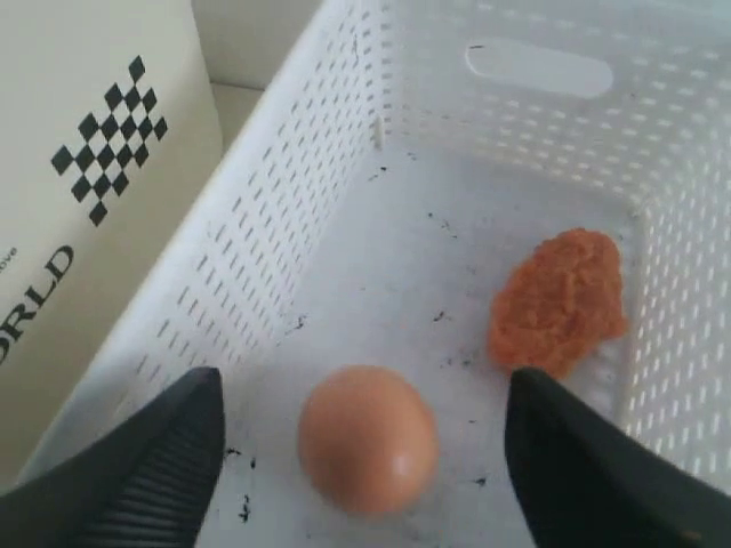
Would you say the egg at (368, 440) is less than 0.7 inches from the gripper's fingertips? No
